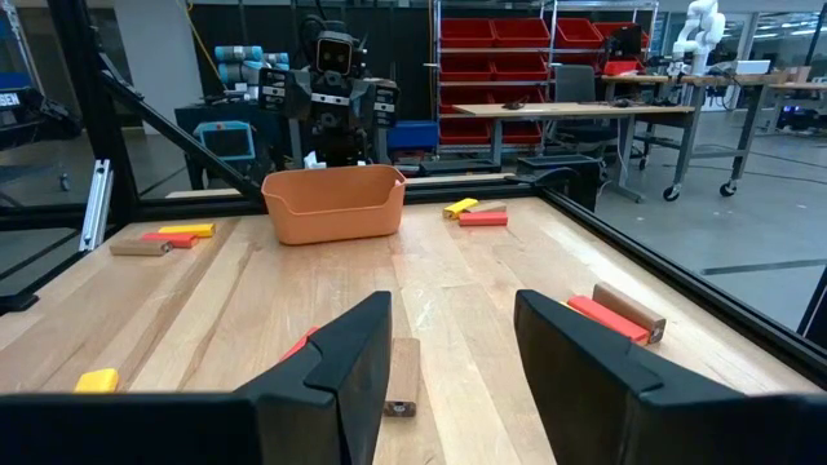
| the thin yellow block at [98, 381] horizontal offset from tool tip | 25 centimeters left. |
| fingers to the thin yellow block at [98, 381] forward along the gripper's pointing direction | 16 centimeters. |
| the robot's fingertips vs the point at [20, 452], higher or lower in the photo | Higher. |
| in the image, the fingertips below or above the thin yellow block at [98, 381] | Above. |
